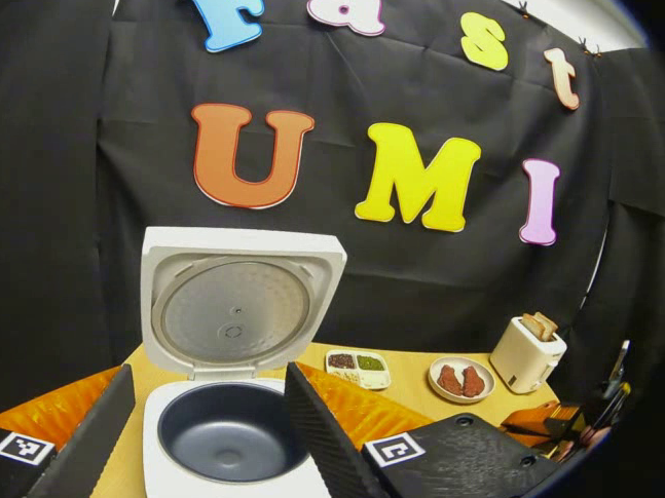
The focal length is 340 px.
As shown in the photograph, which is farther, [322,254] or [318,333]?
[318,333]

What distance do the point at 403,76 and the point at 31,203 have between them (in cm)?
99.8

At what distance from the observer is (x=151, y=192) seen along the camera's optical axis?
74.0 cm

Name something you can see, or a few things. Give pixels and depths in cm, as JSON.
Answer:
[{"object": "dark inner pot", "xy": [229, 434], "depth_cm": 39.5}]

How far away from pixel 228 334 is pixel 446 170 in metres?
0.727

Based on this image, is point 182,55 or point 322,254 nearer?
point 322,254

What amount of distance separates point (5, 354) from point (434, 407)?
0.982m

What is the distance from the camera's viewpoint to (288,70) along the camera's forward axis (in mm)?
741

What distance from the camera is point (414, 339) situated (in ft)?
3.201

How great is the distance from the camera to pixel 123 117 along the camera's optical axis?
0.662 m

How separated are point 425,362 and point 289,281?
567 millimetres

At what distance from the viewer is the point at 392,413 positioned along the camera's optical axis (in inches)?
4.25

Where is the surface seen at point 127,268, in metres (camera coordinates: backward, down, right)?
(-0.784, 0.072, -0.561)

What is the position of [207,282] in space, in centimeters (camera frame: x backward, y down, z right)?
(-32.8, 4.3, -13.1)

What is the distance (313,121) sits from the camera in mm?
787

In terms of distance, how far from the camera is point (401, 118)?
0.795m

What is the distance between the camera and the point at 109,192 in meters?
0.713

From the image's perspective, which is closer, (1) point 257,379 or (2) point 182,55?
(1) point 257,379
